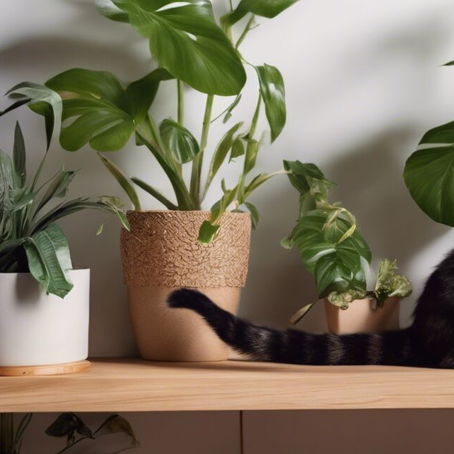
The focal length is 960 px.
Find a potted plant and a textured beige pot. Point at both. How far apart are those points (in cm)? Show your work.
Potted plant: at (13, 254), depth ≈ 124.1 cm
Textured beige pot: at (179, 268), depth ≈ 133.5 cm
Gap across the image ≈ 20.2 cm
Depth gap = 133.5 - 124.1 = 9.4 cm
Distance = √(gap across the image² + depth gap²) = √(20.2² + 9.4²) = 22.3 cm
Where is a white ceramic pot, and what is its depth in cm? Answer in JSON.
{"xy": [18, 320], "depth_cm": 120.4}
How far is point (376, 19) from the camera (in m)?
1.533
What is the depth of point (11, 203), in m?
1.223
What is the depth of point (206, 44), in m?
1.255
